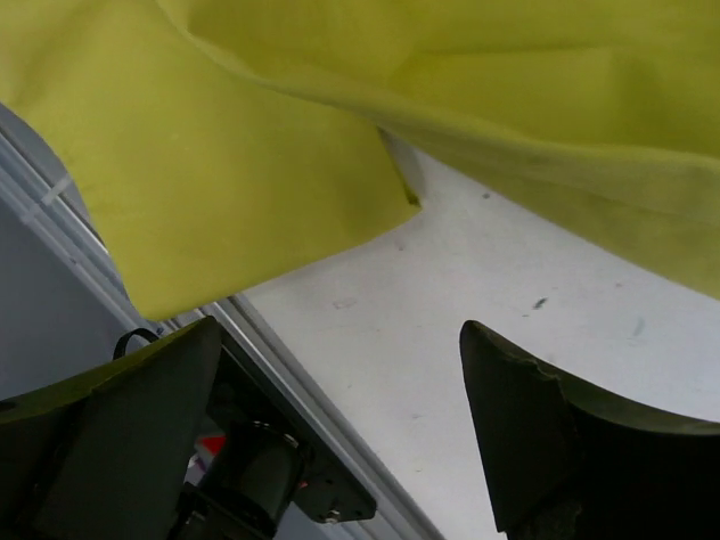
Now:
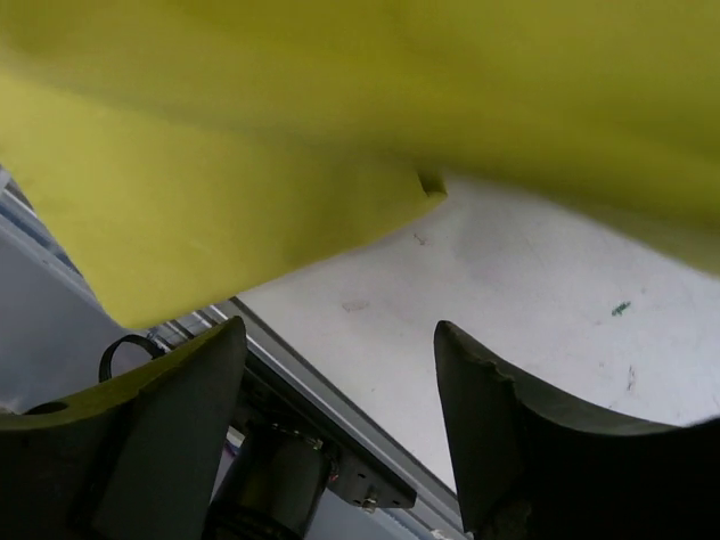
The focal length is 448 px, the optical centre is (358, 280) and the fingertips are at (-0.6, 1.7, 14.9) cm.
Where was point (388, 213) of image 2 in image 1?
[378, 221]
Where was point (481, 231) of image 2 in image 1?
[445, 240]
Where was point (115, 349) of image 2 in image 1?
[127, 341]
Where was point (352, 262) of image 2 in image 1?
[344, 264]
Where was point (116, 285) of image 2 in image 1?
[145, 277]
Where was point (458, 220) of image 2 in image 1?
[428, 230]
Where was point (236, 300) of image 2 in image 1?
[235, 298]
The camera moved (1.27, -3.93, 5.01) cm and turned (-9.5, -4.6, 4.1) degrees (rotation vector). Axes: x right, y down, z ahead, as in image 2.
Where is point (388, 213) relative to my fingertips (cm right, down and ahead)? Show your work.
In image 1: (378, 221)
Lens distortion: small
Corrected for the turn = (378, 221) rotated by (9.5, 4.6, -4.1) degrees = (409, 140)
Shift in y = 140 − 213 = -73 px
Pixels from centre = 140 − 280 = -140 px
Depth = (focal length × move down − pixels from centre × move ahead) ÷ shift = (448 × (-3.93) − (-140) × 5.01) ÷ (-73) = (-1760.64 − (-701.4)) ÷ (-73) = -1059.24 ÷ (-73) = 14.5 cm
Right of the camera = (x − centre x) × depth ÷ focal length = (388 − 358) × 14.5 ÷ 448 = 1.0 cm
Down from the camera = (y − centre y) × depth ÷ focal length = (213 − 280) × 14.5 ÷ 448 = -2.2 cm
From the fingertips = (right, down, depth) − fingertips = (1.0, -2.2, 14.5) − (-0.6, 1.7, 14.9) = (1.6, -3.9, -0.4) cm
Is that point where the fingertips would close? no
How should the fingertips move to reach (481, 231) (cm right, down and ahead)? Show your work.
In image 1: (445, 240)
Lens distortion: small
Corrected for the turn = (445, 240) rotated by (9.5, 4.6, -4.1) degrees = (480, 154)
Shift in y = 154 − 231 = -77 px
Pixels from centre = 154 − 280 = -126 px
Depth = (focal length × move down − pixels from centre × move ahead) ÷ shift = (448 × (-3.93) − (-126) × 5.01) ÷ (-77) = (-1760.64 − (-631.26)) ÷ (-77) = -1129.38 ÷ (-77) = 14.7 cm
Right of the camera = (x − centre x) × depth ÷ focal length = (481 − 358) × 14.7 ÷ 448 = 4.0 cm
Down from the camera = (y − centre y) × depth ÷ focal length = (231 − 280) × 14.7 ÷ 448 = -1.6 cm
From the fingertips = (right, down, depth) − fingertips = (4.0, -1.6, 14.7) − (-0.6, 1.7, 14.9) = (4.6, -3.3, -0.2) cm
Is that point where the fingertips would close? no
